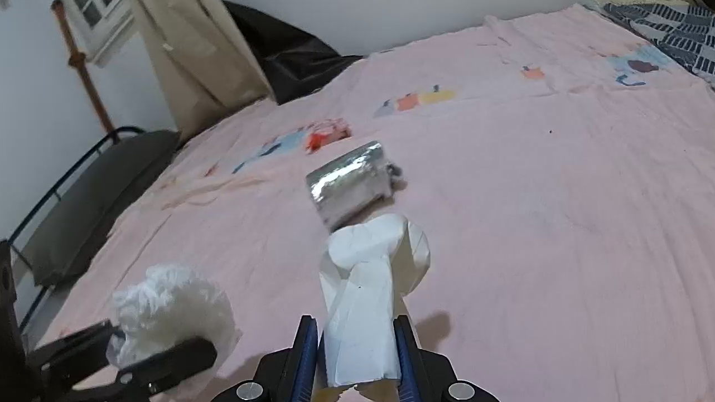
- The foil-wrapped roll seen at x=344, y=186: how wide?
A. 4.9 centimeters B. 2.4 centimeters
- A
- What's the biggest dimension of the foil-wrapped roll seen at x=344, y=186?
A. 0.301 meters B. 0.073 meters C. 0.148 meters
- B
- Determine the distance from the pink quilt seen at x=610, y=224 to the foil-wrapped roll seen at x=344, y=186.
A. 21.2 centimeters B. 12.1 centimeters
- A
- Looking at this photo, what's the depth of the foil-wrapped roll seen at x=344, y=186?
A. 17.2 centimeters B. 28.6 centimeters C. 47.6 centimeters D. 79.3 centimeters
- B
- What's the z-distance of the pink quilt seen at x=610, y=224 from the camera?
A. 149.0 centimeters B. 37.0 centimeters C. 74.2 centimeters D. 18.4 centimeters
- D
